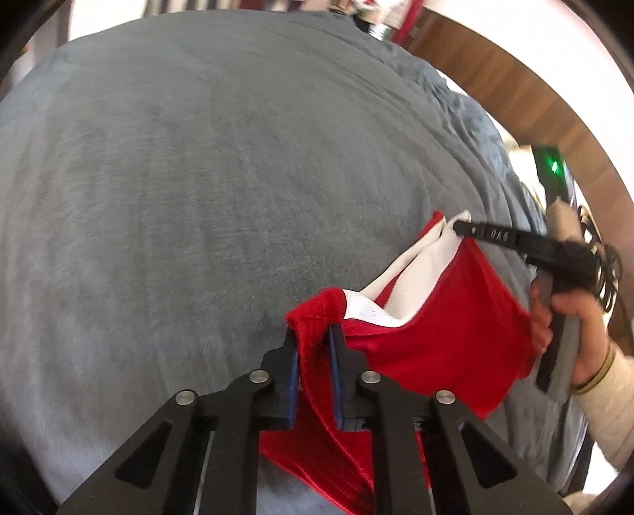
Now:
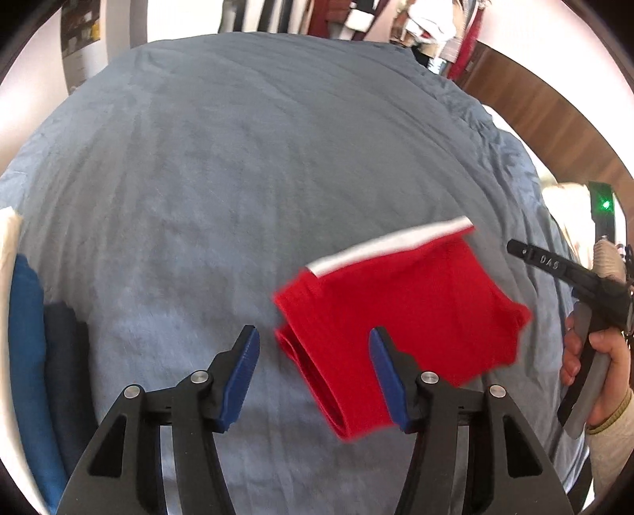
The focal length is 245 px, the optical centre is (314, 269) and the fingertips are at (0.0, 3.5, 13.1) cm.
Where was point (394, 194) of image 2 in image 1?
[368, 178]
